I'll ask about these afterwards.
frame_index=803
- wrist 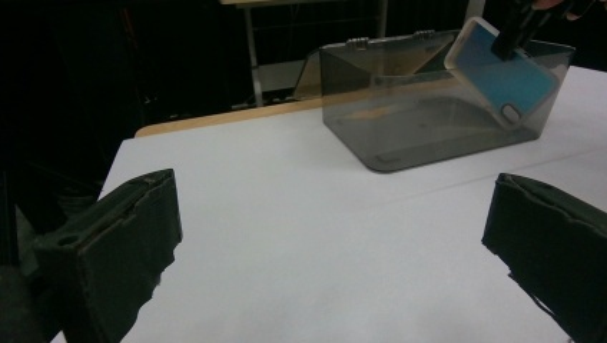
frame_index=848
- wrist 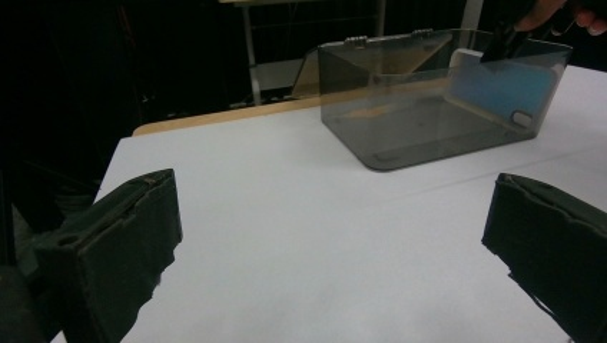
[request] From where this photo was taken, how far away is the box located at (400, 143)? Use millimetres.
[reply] about 302 millimetres
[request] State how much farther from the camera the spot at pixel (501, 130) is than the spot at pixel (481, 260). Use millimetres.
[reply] about 120 millimetres
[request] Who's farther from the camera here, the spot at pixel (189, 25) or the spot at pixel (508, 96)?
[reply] the spot at pixel (189, 25)
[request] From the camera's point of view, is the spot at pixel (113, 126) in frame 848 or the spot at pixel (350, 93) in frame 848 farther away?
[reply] the spot at pixel (113, 126) in frame 848
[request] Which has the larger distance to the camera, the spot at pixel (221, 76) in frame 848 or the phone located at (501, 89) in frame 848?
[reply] the spot at pixel (221, 76) in frame 848
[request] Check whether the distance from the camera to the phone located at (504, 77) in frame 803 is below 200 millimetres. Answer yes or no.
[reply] no
